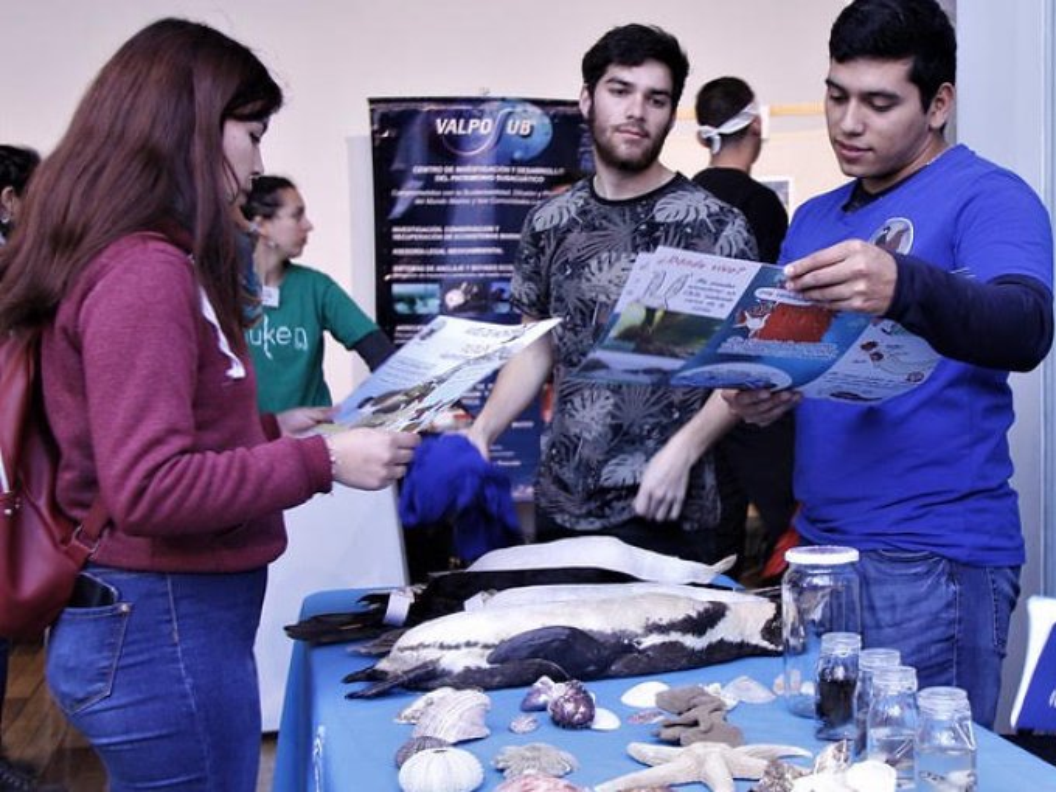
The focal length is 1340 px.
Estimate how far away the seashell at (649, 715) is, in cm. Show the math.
Endpoints: (629, 716), (665, 716)
Real size ≈ 4.2 cm
Size in the image = 665 − 629 = 36 px
Depth = focal length × real size / size in the image = 1340 × 4.2 / 36 = 156.3 cm
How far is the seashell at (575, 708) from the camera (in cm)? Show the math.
Endpoints: (547, 705), (596, 705)
Real size ≈ 5.5 cm
Size in the image = 596 − 547 = 49 px
Depth = focal length × real size / size in the image = 1340 × 5.5 / 49 = 150.4 cm
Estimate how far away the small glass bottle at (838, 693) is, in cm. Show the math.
Endpoints: (840, 631), (833, 741)
Real size ≈ 12.0 cm
Size in the image = √((840 − 833)² + (741 − 631)²) = 110 px
Depth = focal length × real size / size in the image = 1340 × 12.0 / 110 = 146.2 cm
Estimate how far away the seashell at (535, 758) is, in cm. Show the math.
Endpoints: (493, 762), (577, 762)
Real size ≈ 8.6 cm
Size in the image = 577 − 493 = 84 px
Depth = focal length × real size / size in the image = 1340 × 8.6 / 84 = 137.2 cm
